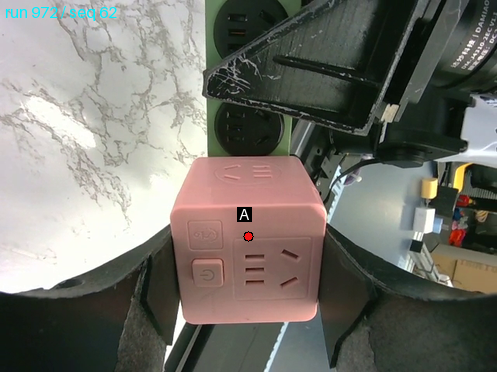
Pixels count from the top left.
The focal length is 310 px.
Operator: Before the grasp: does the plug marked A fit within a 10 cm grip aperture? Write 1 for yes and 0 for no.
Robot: 1
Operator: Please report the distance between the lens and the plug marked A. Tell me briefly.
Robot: 11.4 cm.
